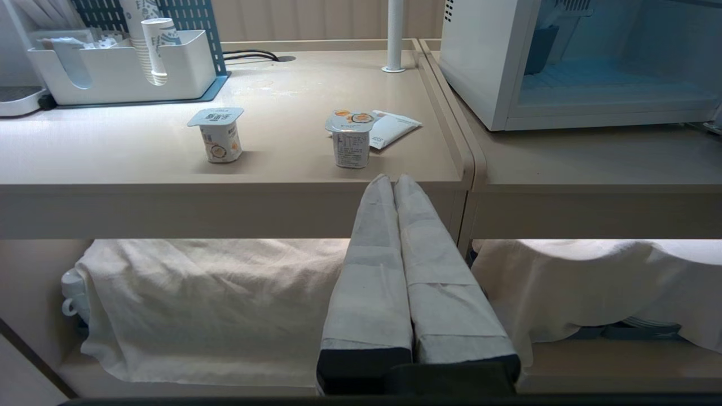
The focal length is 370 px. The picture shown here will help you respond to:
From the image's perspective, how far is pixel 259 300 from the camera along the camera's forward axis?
2.530ft

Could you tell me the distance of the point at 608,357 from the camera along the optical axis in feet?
2.618

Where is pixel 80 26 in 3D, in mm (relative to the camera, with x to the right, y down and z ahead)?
(-529, -344, 694)

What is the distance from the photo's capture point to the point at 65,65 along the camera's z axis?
66.7 centimetres

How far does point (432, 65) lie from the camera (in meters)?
0.806

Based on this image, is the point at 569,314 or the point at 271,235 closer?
the point at 271,235

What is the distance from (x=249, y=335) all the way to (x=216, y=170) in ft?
1.454

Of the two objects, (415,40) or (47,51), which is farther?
(415,40)

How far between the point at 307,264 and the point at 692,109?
27.89 inches

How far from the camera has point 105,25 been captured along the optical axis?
74.5cm

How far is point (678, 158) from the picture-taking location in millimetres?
515

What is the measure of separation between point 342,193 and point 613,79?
1.648 ft

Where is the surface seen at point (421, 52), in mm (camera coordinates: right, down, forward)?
(149, -377, 887)

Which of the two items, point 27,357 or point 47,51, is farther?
point 27,357

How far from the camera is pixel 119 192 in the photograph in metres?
0.486

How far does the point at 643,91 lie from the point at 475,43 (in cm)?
27.1

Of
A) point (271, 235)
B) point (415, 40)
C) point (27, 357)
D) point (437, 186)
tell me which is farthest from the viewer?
point (415, 40)

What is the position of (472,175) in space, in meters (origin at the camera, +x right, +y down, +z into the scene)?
(0.142, -0.041, 0.463)

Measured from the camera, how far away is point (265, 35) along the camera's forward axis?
1018mm

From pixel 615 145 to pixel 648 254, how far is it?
1.027 ft

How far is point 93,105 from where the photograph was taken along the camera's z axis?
2.331 feet

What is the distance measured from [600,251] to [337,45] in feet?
2.659

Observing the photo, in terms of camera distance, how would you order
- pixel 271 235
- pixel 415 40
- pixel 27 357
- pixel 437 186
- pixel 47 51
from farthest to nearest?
pixel 415 40
pixel 27 357
pixel 47 51
pixel 271 235
pixel 437 186
